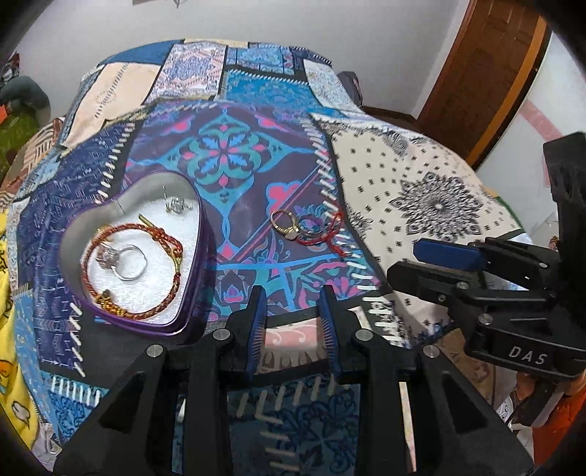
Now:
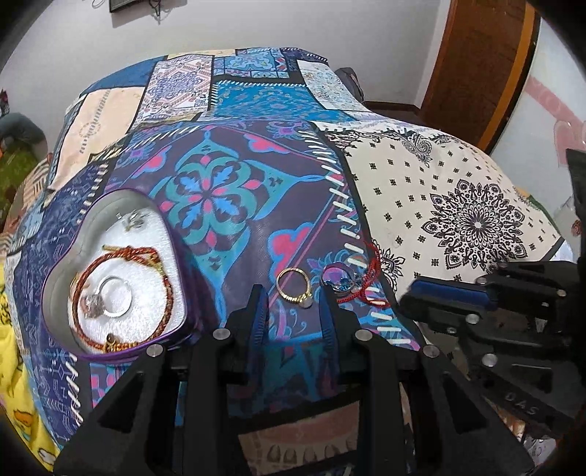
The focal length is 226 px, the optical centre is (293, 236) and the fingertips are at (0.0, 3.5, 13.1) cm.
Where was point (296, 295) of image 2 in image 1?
[284, 229]
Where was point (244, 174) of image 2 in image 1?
[253, 140]
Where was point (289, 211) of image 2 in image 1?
[284, 170]
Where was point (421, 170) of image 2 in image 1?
[394, 161]
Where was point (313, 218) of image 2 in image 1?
[302, 178]
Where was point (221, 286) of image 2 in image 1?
[228, 215]
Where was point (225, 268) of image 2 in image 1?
[232, 201]
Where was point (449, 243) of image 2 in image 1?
[411, 216]
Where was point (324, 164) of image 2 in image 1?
[314, 143]
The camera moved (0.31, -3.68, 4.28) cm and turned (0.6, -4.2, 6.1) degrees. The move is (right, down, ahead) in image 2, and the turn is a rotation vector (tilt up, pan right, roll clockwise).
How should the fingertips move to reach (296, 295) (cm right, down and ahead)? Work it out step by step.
Match in image 1: (284, 229)
Lens distortion: small
With the camera's turn undone = (284, 229) rotated by (-0.6, 4.2, -6.1) degrees = (300, 231)
Parallax in y = 231 - 295 = -64 px
Pixels from centre = 231 - 236 = -5 px
Depth = (focal length * move down - pixels from centre * move ahead) / parallax = (226 * (-3.68) - (-5) * 4.28) / (-64) = (-831.68 - (-21.4)) / (-64) = -810.28 / (-64) = 12.7 cm
Right of the camera = (x - centre x) * depth / focal length = (296 - 293) * 12.7 / 226 = 0.2 cm
Down from the camera = (y - centre y) * depth / focal length = (295 - 236) * 12.7 / 226 = 3.3 cm
From the fingertips = (right, down, depth) - fingertips = (0.2, 3.3, 12.7) - (0.0, 3.5, 13.1) = (0.2, -0.2, -0.4) cm
Between the fingers? yes
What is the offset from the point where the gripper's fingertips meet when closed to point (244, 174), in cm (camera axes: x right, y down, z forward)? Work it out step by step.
Match in image 1: (253, 140)
Lens distortion: too large to triangulate
Estimated depth: about 14.9 cm
Right of the camera: about -3.4 cm
Down from the camera: about -4.2 cm
From the fingertips = (right, down, depth) - fingertips = (-3.4, -4.2, 14.9) - (0.0, 3.5, 13.1) = (-3.4, -7.7, 1.8) cm
Between the fingers? no
